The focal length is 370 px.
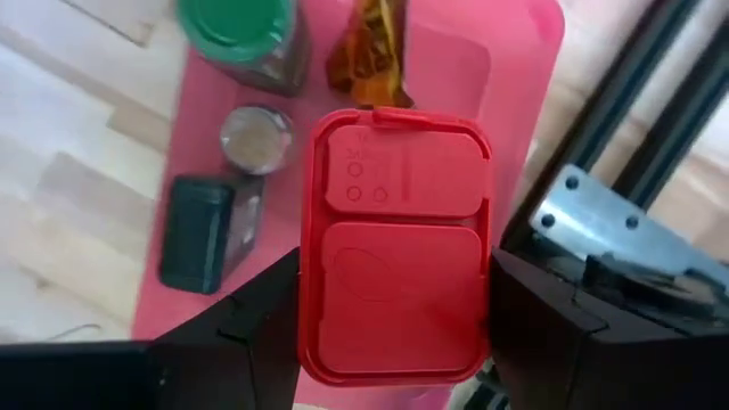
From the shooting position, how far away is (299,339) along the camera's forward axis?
0.083 meters

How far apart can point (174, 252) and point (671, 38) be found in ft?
1.083

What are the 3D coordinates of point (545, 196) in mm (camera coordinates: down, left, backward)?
(-4, -122, -247)

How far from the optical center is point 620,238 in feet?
0.832

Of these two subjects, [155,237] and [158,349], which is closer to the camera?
[158,349]

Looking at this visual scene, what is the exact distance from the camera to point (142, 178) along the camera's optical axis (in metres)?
0.253

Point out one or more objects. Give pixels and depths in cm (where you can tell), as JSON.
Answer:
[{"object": "orange packet", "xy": [367, 51]}, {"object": "red flip lid", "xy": [393, 262], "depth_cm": 8.4}, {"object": "green-lidded jar", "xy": [245, 34], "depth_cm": 14.3}, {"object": "dark tin", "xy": [199, 234], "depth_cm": 17.9}, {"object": "small silver-topped jar", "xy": [253, 137], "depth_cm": 19.8}]

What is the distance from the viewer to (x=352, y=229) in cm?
8.3

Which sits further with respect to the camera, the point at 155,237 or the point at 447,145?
the point at 155,237

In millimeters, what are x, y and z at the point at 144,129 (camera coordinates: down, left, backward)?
(-50, 148, -248)

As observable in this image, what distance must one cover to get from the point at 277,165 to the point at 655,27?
0.262m

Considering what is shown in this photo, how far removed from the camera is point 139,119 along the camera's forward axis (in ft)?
0.811

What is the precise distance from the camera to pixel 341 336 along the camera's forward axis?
0.272ft

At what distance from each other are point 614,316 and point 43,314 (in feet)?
1.124

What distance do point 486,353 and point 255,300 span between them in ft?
0.182

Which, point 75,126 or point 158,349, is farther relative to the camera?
point 75,126

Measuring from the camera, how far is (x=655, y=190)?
0.258 meters

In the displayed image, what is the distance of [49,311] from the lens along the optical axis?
26.3cm
